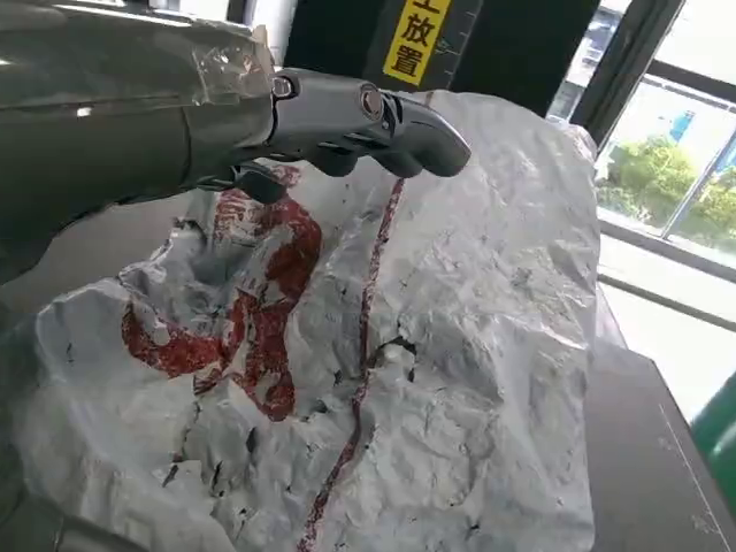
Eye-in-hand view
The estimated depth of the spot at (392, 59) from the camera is 9.5 inches.
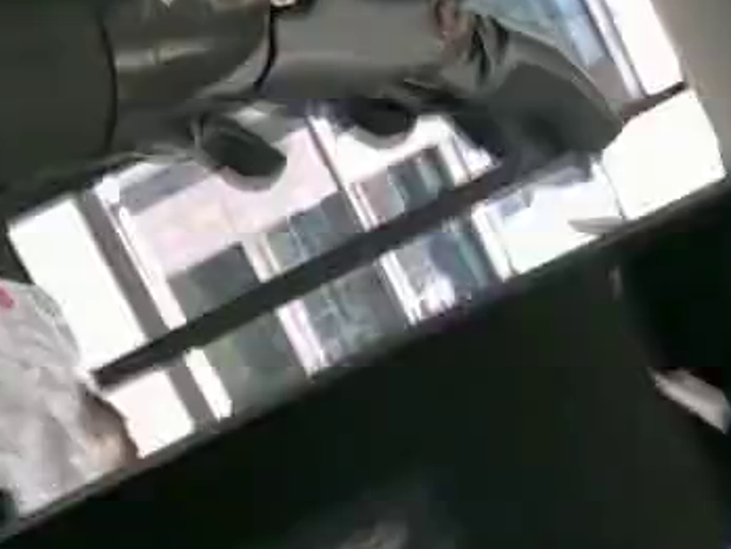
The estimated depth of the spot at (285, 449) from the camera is 12.3 inches.
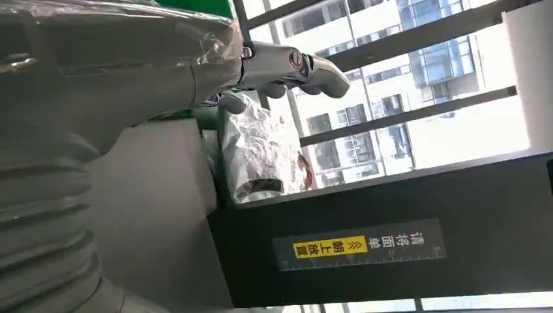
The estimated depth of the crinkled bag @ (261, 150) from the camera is 17.8 inches.
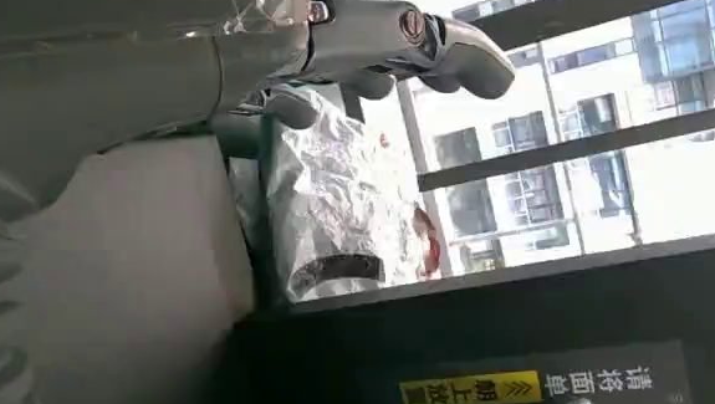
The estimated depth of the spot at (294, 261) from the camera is 16.2 inches.
